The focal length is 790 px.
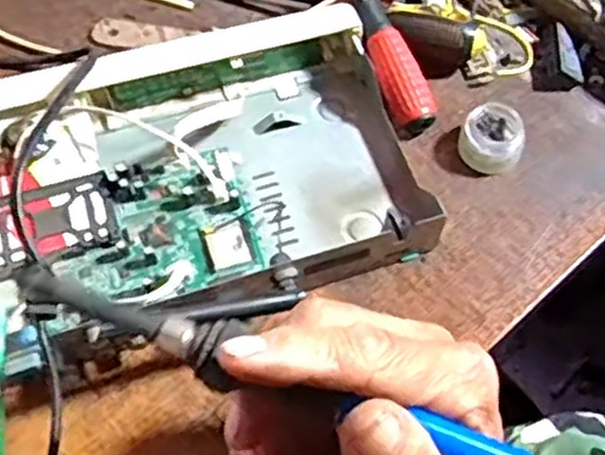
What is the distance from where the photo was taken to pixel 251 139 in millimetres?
429

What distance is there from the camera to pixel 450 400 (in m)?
0.266

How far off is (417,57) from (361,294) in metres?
0.144

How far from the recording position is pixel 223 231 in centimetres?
39.6

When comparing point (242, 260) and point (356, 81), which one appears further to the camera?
point (356, 81)

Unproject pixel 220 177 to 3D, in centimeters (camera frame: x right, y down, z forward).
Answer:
(-4.1, -2.6, 40.5)

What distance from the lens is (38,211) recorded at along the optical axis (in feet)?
1.316

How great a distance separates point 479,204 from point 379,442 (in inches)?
8.26

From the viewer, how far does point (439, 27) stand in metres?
0.431

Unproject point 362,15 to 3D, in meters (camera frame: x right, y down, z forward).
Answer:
(0.033, -0.118, 0.431)

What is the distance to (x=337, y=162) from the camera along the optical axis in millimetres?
425

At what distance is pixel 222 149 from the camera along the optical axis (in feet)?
1.379

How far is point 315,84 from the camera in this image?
45.1cm

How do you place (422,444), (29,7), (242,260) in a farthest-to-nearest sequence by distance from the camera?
(29,7) → (242,260) → (422,444)

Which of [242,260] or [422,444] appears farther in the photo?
[242,260]

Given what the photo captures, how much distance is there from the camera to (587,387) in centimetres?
118.2

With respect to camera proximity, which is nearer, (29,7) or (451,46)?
(451,46)

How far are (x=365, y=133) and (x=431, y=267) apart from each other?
8.7cm

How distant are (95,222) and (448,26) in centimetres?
21.3

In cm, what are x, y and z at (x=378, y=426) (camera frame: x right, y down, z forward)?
(2.2, 5.7, 22.9)

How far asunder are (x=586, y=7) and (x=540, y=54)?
0.124 feet

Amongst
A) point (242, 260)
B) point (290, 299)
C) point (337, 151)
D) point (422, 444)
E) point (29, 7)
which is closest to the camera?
point (422, 444)

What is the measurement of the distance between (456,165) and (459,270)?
0.063 m
